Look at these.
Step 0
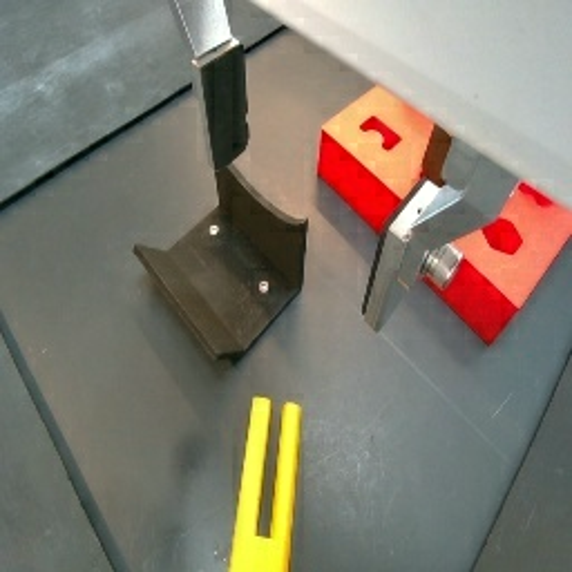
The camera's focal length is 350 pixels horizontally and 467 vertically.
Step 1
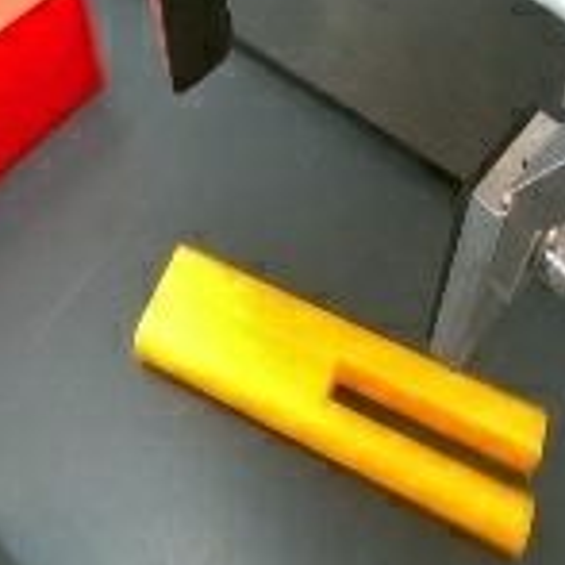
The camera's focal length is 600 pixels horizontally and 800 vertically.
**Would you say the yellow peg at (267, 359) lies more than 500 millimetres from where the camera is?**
no

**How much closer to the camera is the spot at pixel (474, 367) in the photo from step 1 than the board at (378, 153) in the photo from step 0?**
121 millimetres

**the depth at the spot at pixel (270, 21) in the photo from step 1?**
around 311 millimetres

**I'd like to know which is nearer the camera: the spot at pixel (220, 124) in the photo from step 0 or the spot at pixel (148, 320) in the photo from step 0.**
the spot at pixel (220, 124) in the photo from step 0

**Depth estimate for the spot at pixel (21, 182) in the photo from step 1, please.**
around 286 millimetres

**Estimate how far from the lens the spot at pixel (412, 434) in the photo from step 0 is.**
around 284 millimetres

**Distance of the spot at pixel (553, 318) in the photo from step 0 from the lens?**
around 332 millimetres

